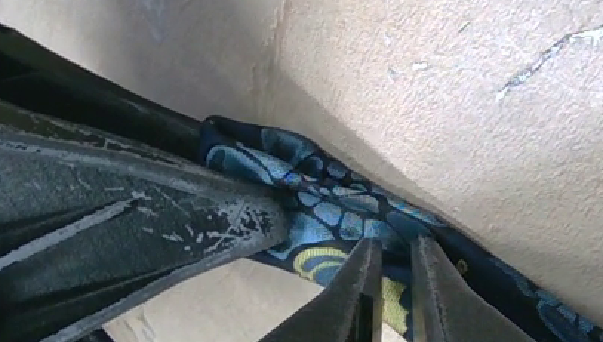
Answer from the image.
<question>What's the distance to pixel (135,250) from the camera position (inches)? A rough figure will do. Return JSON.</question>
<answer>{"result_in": 6}</answer>
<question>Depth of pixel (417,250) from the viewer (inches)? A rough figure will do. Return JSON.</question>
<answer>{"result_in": 5}</answer>
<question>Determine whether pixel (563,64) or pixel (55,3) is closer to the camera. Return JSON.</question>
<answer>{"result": "pixel (563,64)"}</answer>
